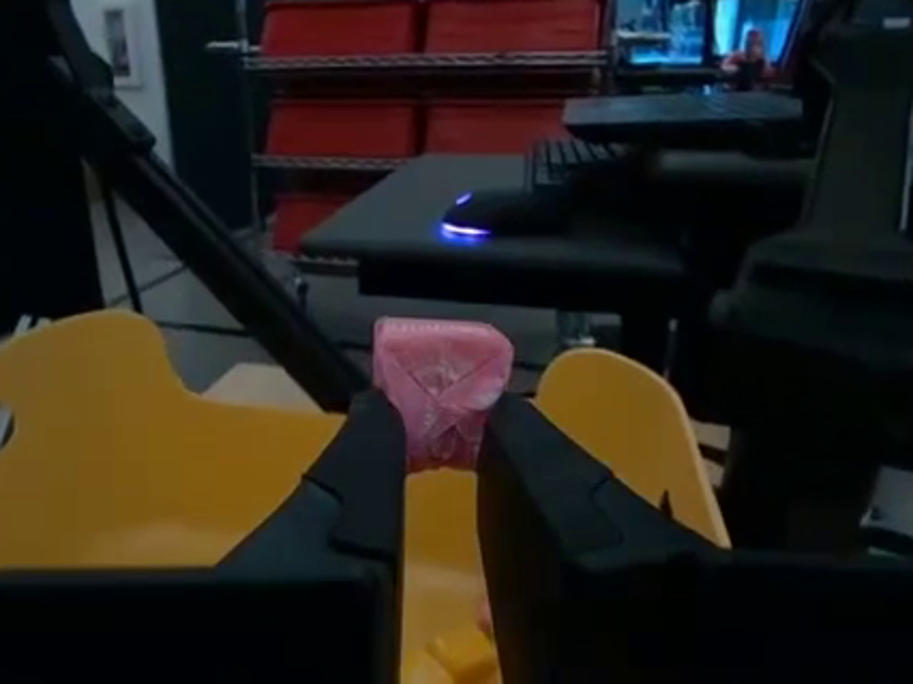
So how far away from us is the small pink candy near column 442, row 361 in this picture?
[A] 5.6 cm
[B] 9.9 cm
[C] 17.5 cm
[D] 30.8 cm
B
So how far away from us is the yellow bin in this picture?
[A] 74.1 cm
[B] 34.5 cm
B
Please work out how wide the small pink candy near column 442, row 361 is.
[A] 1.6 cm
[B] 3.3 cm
A
